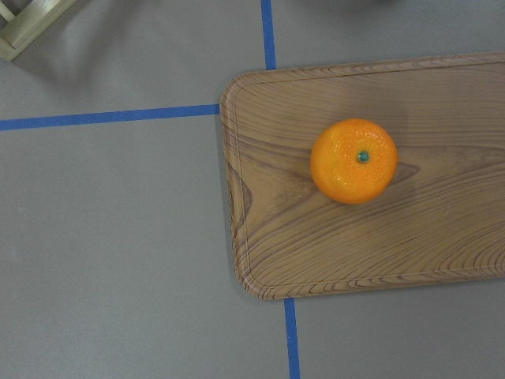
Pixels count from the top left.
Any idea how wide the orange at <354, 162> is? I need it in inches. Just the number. 2.7
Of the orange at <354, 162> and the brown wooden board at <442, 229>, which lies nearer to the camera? orange
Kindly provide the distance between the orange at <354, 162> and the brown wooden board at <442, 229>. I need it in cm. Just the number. 12.9
